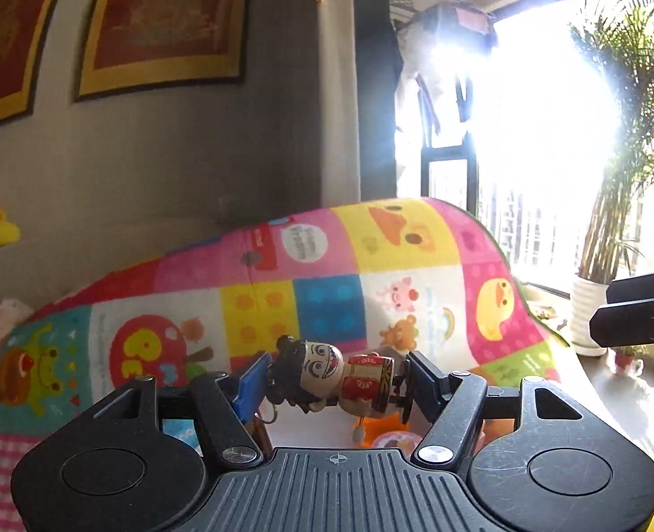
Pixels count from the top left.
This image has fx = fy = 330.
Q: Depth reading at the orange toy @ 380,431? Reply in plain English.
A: The camera is separated from the orange toy @ 380,431 by 324 millimeters.
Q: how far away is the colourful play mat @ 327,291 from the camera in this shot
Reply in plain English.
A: From the viewpoint of this photo, the colourful play mat @ 327,291 is 474 millimeters away.
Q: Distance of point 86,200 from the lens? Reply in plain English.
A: Point 86,200 sits 998 millimeters from the camera.
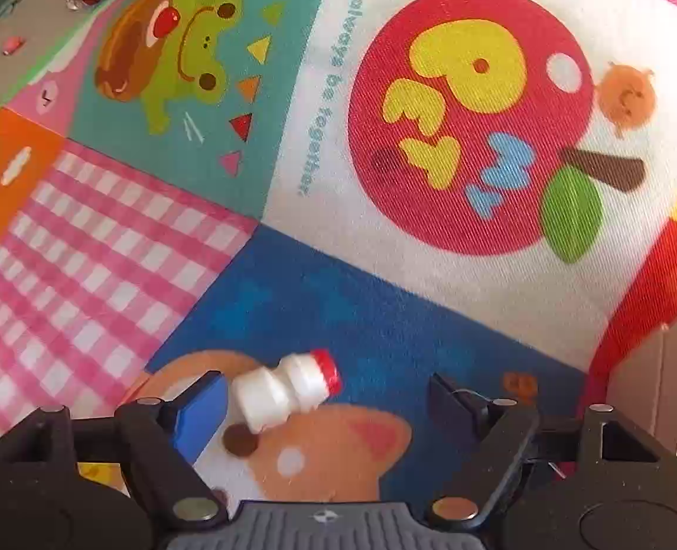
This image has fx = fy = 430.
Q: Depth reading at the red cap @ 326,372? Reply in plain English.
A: The camera is separated from the red cap @ 326,372 by 182 millimeters.
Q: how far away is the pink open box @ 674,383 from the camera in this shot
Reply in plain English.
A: From the viewpoint of this photo, the pink open box @ 674,383 is 127 millimeters away.
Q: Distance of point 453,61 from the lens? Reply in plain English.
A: Point 453,61 sits 182 millimeters from the camera.
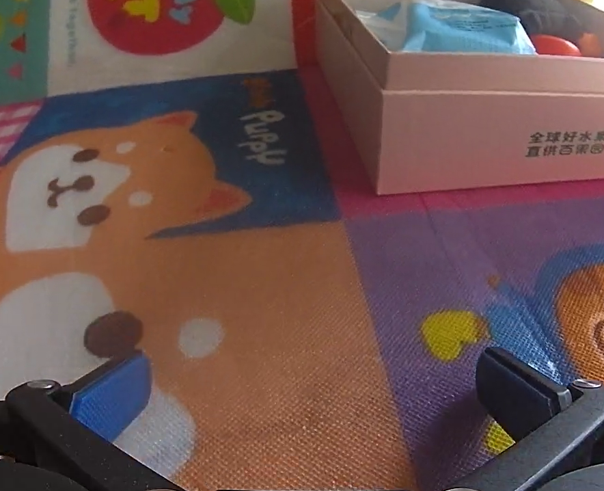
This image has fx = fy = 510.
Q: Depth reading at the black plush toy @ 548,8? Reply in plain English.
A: The camera is separated from the black plush toy @ 548,8 by 297 millimeters.
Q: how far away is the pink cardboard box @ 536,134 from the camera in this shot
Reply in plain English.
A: From the viewpoint of this photo, the pink cardboard box @ 536,134 is 215 millimeters away.
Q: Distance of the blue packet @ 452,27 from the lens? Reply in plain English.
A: The blue packet @ 452,27 sits 215 millimeters from the camera.
